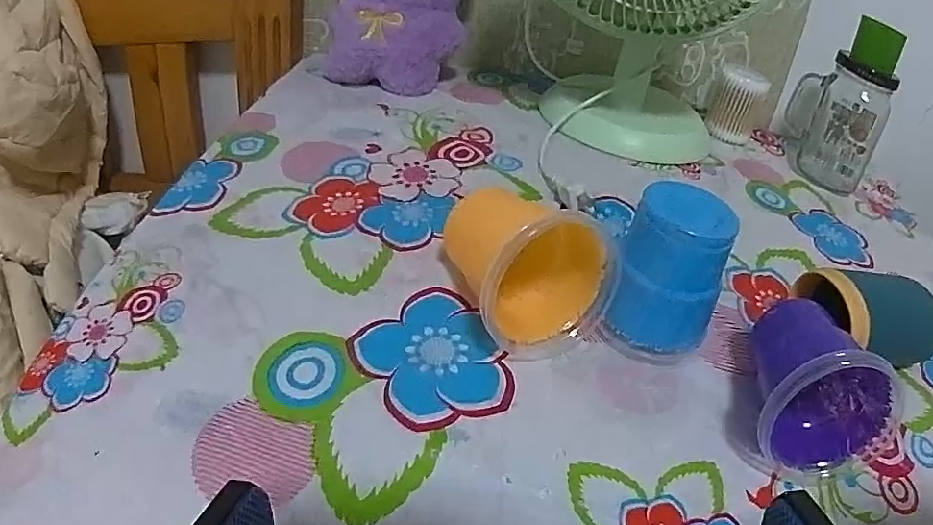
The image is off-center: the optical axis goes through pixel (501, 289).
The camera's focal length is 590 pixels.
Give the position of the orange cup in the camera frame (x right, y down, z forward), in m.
(0.016, -0.027, 0.332)
